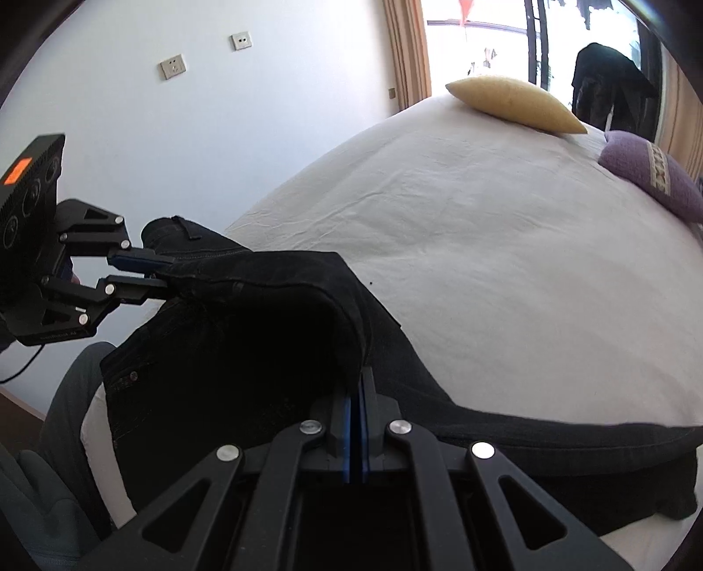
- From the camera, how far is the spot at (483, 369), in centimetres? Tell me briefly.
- About 18.3 centimetres.
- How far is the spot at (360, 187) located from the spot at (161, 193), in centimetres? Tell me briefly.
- About 79.8 centimetres apart.
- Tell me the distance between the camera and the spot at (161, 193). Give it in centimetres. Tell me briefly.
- I'd say 70.7 centimetres.
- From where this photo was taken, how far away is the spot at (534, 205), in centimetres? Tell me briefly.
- I'd say 28.3 centimetres.
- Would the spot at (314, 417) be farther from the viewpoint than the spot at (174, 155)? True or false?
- false
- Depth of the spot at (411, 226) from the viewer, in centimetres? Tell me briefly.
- It's 28.0 centimetres away.
